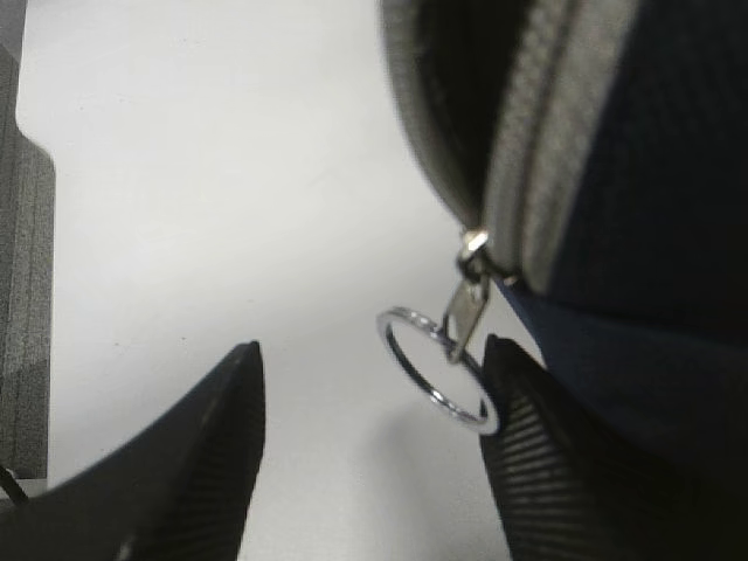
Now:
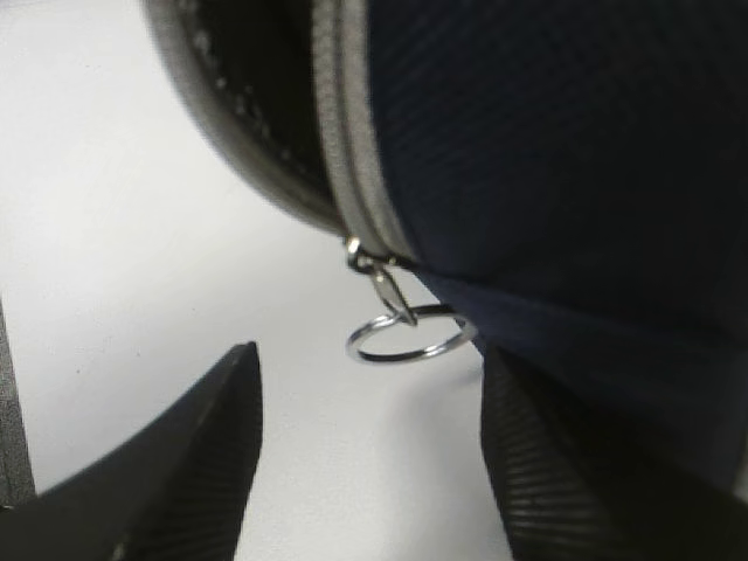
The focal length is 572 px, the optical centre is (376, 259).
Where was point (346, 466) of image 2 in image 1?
[372, 508]
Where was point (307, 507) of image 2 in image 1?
[321, 545]
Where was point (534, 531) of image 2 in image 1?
on the gripper
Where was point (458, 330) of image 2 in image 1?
hidden
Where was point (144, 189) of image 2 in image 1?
[211, 173]
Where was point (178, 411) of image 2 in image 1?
on the gripper
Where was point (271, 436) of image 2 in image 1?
[295, 456]
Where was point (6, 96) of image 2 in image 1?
[94, 61]
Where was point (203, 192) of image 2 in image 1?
[271, 185]
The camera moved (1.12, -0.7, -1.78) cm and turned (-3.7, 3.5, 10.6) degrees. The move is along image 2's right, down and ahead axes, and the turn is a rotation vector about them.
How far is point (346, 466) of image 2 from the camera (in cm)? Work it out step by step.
Match in image 1: (372, 508)
Lens distortion: small
Without the rotation = (372, 508) rotated by (3.7, -3.5, -10.6) degrees = (379, 465)
Shift in x = 379 - 346 = 33 px
Pixels from centre = 379 - 376 = 3 px
Depth = (focal length * move right - pixels from centre * move ahead) / shift = (572 * 1.12 - 3 * (-1.78)) / 33 = (640.64 - (-5.34)) / 33 = 645.98 / 33 = 19.6 cm
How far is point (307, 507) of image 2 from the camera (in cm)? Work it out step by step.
Match in image 1: (321, 545)
Lens distortion: small
Without the rotation = (321, 545) rotated by (3.7, -3.5, -10.6) degrees = (337, 510)
Shift in x = 337 - 307 = 30 px
Pixels from centre = 337 - 376 = -39 px
Depth = (focal length * move right - pixels from centre * move ahead) / shift = (572 * 1.12 - (-39) * (-1.78)) / 30 = (640.64 - 69.42) / 30 = 571.22 / 30 = 19.0 cm
